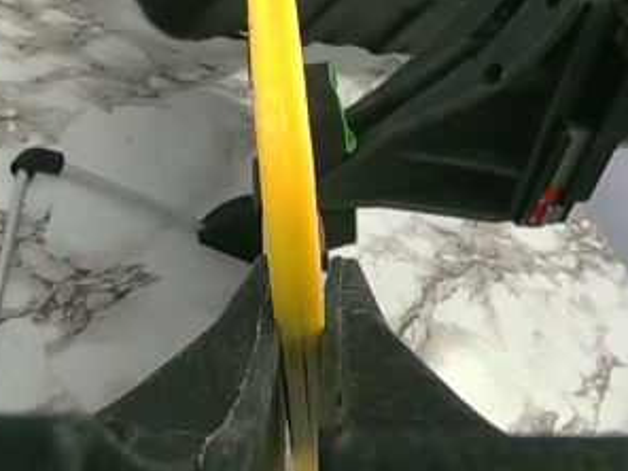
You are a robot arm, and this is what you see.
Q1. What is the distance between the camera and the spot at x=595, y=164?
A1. 292 millimeters

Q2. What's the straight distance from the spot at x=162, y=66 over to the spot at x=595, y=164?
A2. 281 millimeters

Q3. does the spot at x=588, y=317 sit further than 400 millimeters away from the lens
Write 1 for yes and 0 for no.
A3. 1

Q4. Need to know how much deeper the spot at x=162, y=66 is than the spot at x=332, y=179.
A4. 188 millimeters

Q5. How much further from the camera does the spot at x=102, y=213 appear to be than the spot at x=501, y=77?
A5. 119 millimeters

